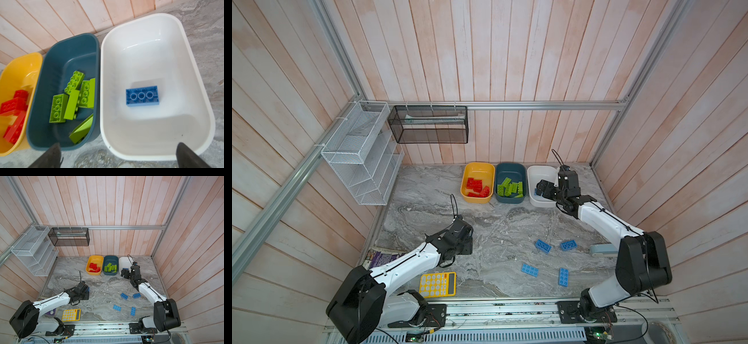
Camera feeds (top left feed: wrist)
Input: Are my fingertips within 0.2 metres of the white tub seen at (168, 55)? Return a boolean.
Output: false
